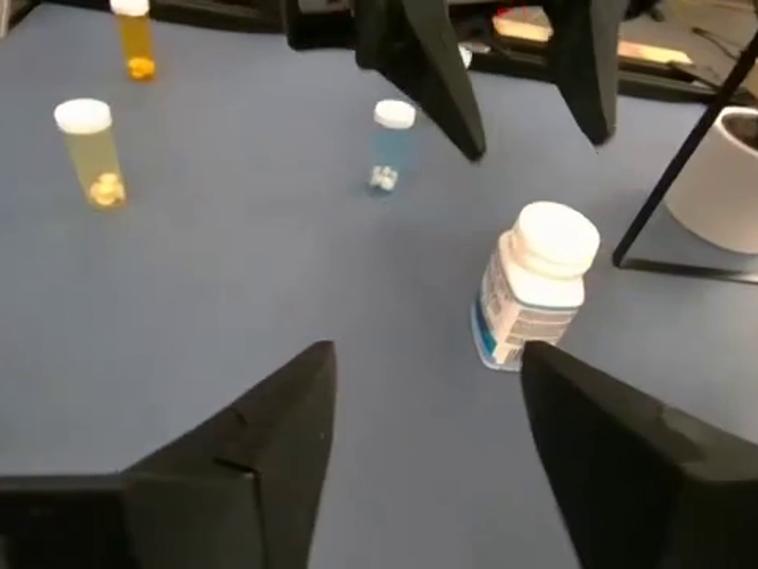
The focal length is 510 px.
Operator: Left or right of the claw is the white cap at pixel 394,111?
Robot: Left
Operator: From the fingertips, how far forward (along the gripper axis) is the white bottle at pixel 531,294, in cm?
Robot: 12.5 centimeters
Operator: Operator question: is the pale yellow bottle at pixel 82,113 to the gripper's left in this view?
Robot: Yep
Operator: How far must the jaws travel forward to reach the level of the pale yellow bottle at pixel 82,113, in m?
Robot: 0.200 meters
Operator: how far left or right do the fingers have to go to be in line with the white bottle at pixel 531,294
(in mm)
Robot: 53 millimeters right
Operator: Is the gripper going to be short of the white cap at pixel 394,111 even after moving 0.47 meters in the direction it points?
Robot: Nope
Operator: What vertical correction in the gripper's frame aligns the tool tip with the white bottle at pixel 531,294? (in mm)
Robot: 34 millimeters down
